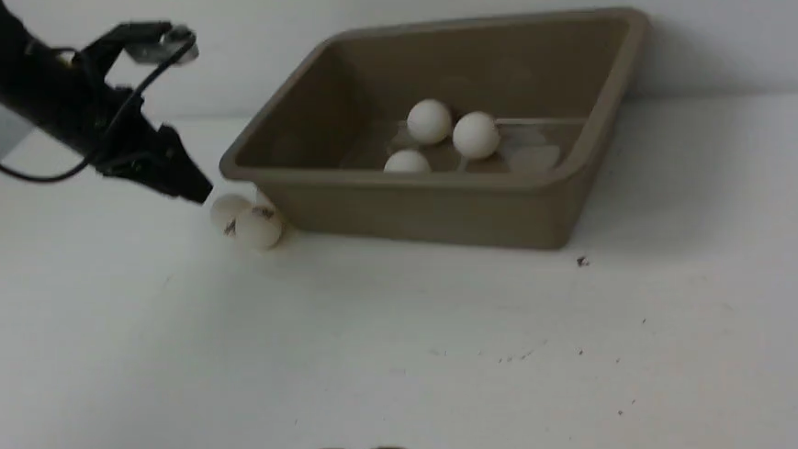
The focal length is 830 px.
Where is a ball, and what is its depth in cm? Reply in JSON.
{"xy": [477, 135], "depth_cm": 68.5}
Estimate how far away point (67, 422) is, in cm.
65.1
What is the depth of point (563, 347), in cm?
54.5
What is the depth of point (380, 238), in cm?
68.9
